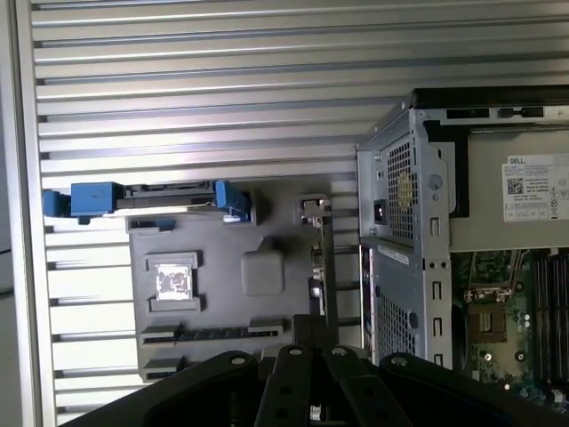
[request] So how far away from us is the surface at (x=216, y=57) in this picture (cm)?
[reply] 37.7 centimetres.
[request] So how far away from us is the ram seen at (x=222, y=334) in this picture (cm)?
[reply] 35.9 centimetres.
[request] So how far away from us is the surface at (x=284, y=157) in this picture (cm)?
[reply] 37.9 centimetres.
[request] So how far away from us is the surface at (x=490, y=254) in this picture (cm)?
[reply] 36.7 centimetres.
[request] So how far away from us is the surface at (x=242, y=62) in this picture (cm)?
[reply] 37.8 centimetres.
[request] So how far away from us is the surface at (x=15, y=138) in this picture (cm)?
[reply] 37.4 centimetres.
